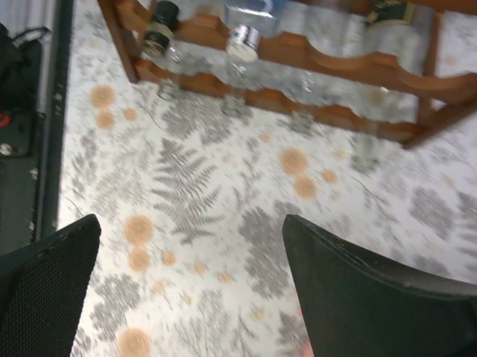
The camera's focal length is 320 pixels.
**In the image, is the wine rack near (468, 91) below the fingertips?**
No.

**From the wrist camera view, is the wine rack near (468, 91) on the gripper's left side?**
No.

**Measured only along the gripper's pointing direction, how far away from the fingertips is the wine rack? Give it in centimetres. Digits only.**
20.5

